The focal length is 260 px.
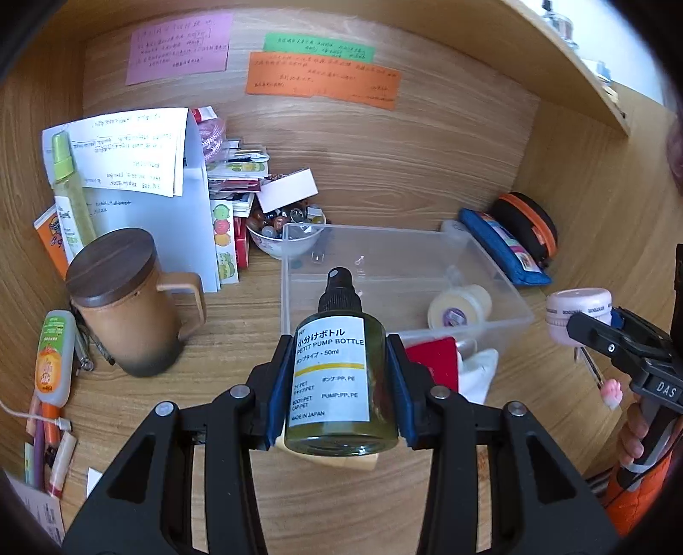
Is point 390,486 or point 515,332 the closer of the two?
point 390,486

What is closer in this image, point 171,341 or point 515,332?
point 171,341

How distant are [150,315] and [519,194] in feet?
1.91

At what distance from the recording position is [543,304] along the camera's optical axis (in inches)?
14.92

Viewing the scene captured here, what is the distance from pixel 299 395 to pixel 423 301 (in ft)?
0.94

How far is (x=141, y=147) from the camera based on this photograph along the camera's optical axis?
140 millimetres

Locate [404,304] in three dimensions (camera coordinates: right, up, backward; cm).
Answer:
(8.0, -3.7, -32.8)

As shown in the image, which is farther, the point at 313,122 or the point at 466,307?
the point at 313,122

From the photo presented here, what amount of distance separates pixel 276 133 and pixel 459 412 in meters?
0.36

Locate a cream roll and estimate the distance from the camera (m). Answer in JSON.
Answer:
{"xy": [459, 305], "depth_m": 0.252}

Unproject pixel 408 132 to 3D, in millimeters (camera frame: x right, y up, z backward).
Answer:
(104, 223, -355)

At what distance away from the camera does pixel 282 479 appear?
154mm

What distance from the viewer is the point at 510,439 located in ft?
0.17

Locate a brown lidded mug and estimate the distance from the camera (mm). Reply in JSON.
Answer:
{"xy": [128, 299], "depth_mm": 138}

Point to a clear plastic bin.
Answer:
(508,294)

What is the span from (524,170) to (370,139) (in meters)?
0.35

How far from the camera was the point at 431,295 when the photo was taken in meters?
0.35

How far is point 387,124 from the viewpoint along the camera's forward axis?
0.34 metres

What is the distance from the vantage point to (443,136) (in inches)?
14.54

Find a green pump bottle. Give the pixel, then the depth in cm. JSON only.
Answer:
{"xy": [337, 375], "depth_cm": 8.2}

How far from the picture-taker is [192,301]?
0.28 m
